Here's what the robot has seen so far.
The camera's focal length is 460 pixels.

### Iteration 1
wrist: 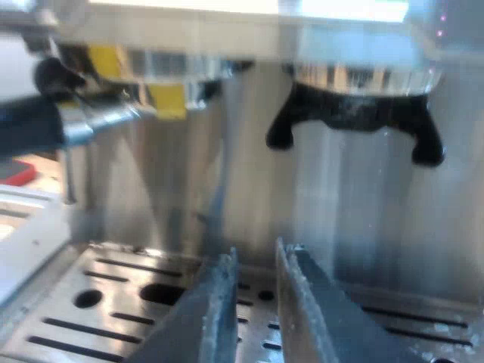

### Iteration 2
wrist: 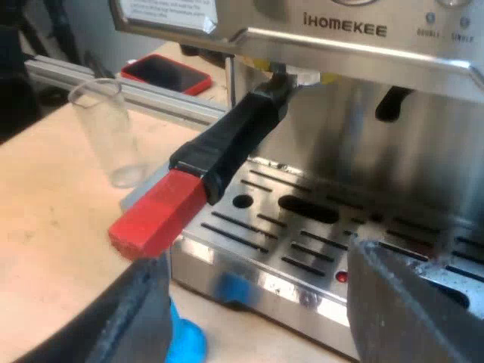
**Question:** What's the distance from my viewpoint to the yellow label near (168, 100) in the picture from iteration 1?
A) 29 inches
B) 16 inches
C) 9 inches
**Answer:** C)

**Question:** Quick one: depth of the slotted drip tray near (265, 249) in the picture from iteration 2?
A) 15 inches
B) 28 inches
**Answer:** A)

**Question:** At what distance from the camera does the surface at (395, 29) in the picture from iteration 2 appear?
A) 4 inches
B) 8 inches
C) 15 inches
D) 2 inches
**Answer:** B)

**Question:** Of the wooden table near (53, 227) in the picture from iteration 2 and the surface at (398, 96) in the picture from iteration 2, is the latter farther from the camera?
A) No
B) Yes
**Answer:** A)

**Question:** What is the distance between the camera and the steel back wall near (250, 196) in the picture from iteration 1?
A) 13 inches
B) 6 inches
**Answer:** A)

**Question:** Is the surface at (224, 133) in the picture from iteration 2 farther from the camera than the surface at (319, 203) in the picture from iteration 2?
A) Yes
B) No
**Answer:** B)

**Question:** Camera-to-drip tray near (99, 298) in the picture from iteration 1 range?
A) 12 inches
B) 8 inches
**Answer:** A)

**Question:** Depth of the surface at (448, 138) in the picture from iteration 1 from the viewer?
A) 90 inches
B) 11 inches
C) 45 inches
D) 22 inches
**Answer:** B)

